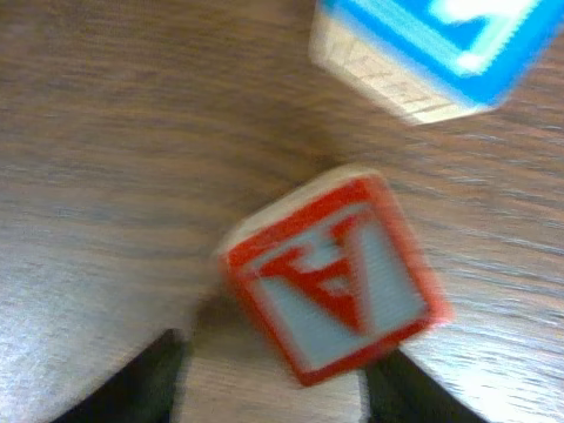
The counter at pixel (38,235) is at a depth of 96 mm.
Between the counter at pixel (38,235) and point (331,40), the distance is 86 mm.
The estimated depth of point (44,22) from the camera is 88 mm.
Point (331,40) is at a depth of 75 mm.
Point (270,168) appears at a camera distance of 92 mm.
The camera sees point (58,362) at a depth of 101 mm.
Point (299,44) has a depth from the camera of 87 mm.
